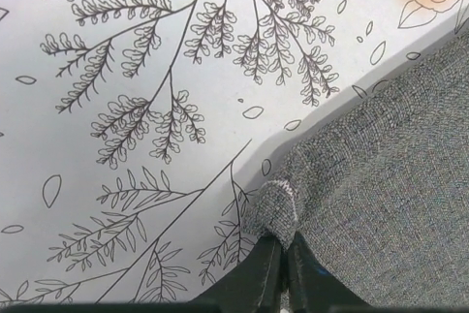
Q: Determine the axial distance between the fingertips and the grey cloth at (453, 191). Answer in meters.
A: The grey cloth is 0.028 meters ahead.
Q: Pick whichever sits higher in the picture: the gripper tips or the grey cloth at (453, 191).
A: In the picture, the grey cloth at (453, 191) appears higher than the gripper tips.
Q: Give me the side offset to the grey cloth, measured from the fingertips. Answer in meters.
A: Should be 0.076 meters right.
